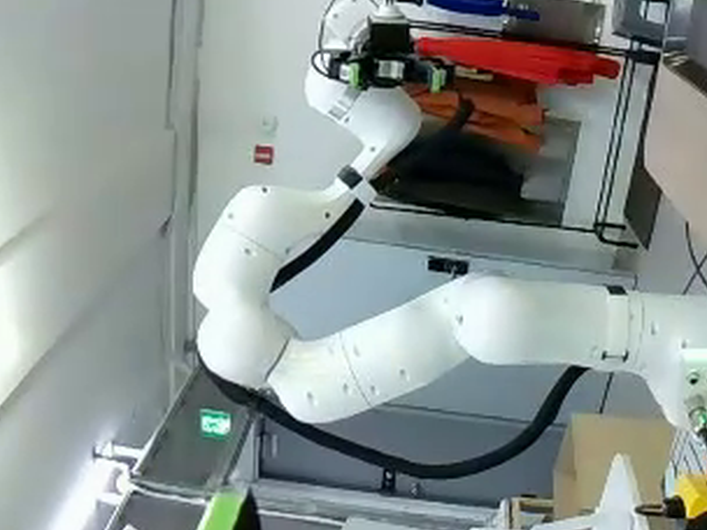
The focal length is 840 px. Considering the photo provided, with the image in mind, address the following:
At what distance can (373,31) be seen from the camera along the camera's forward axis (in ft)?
3.426

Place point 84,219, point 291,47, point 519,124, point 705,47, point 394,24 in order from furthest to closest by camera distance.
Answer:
point 291,47 > point 519,124 > point 84,219 > point 394,24 > point 705,47

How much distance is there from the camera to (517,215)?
4602mm

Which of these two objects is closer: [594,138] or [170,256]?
[594,138]

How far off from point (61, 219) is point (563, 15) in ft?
8.906

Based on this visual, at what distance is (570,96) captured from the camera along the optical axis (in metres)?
4.445

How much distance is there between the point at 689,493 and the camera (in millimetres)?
968

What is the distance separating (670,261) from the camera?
12.099ft

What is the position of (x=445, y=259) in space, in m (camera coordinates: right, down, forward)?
(0.465, -0.029, 4.282)

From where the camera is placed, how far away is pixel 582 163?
4.566m

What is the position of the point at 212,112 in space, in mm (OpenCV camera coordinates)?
(-851, -898, 4945)

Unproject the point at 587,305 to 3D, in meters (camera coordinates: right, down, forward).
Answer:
(0.291, 0.051, 1.025)

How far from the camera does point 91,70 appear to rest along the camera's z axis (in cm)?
348.5

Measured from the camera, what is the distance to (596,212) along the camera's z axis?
4.636m

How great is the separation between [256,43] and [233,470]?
8.092ft

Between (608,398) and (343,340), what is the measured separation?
3.671 meters

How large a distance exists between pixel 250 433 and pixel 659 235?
2.807 metres

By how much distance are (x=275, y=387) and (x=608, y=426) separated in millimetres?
2335

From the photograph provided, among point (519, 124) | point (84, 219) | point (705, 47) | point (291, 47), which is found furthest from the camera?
point (291, 47)

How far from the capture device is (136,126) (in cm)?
412.5

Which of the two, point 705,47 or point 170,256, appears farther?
point 170,256

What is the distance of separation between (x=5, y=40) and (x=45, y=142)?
536 mm
